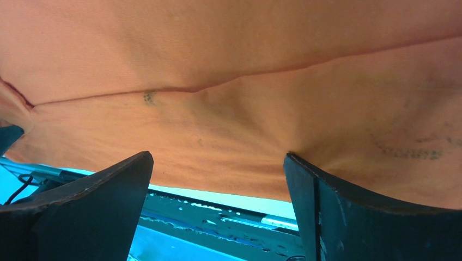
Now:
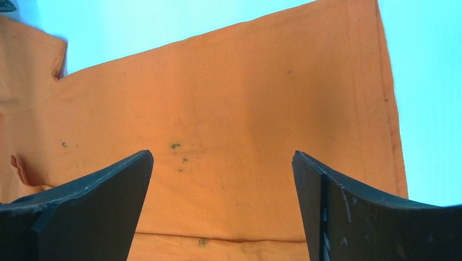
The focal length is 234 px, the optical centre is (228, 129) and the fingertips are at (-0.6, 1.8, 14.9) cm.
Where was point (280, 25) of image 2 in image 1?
out of view
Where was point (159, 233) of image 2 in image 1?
[98, 95]
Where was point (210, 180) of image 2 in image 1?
out of view
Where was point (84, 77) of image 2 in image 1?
out of view
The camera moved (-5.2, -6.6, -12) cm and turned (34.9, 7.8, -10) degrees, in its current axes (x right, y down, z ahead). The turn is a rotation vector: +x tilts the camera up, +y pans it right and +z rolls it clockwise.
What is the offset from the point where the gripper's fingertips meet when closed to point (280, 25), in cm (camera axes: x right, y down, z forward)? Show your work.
In image 1: out of view, so can't triangulate
Depth: about 21.6 cm
Right of the camera = (x - centre x) * depth / focal length = (280 - 228) * 21.6 / 234 = 4.8 cm
Down from the camera = (y - centre y) * depth / focal length = (25 - 129) * 21.6 / 234 = -9.6 cm
From the fingertips = (right, down, depth) - fingertips = (4.8, -9.6, 21.6) - (-0.6, 1.8, 14.9) = (5.4, -11.4, 6.7) cm
If I closed now, would that point be between the fingertips? no
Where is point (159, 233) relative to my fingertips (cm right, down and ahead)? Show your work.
In image 1: (98, 95)
Lens distortion: small
With the camera's turn undone = (98, 95) rotated by (-34.9, -7.8, 10) degrees = (35, 218)
Parallax in x = 35 - 159 = -124 px
Pixels from centre = 35 - 228 = -193 px
Depth = (focal length * move right - pixels from centre * move ahead) / parallax = (234 * (-5.2) - (-193) * (-12)) / (-124) = (-1216.8 - 2316) / (-124) = -3532.8 / (-124) = 28.5 cm
Right of the camera = (x - centre x) * depth / focal length = (159 - 228) * 28.5 / 234 = -8.4 cm
Down from the camera = (y - centre y) * depth / focal length = (233 - 129) * 28.5 / 234 = 12.7 cm
From the fingertips = (right, down, depth) - fingertips = (-8.4, 12.7, 28.5) - (-0.6, 1.8, 14.9) = (-7.8, 10.9, 13.6) cm
If I closed now, would that point be between the fingertips? no
